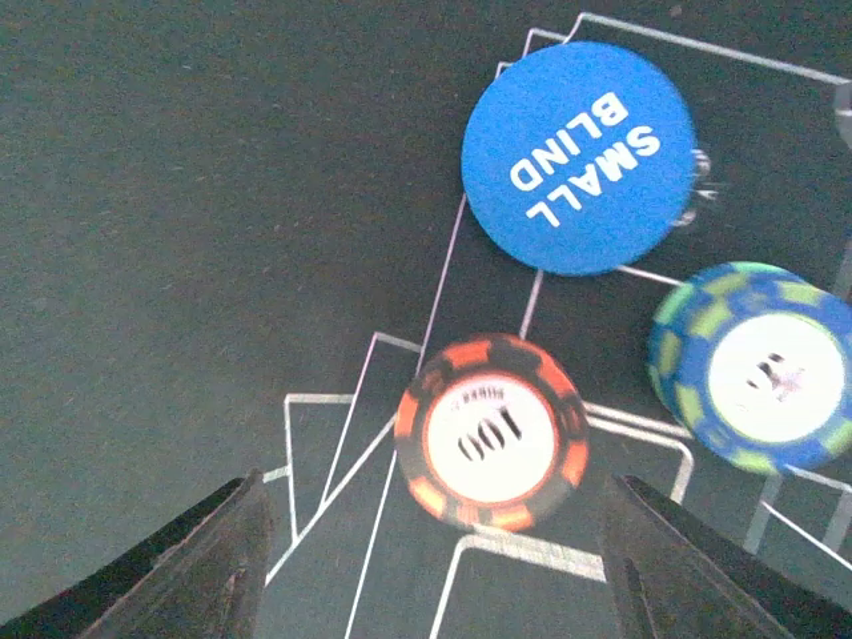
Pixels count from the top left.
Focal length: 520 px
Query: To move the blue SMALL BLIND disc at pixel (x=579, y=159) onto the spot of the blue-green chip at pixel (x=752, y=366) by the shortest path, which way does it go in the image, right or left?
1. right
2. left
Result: 1
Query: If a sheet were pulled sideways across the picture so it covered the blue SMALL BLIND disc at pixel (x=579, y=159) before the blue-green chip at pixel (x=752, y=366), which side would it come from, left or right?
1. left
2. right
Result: 1
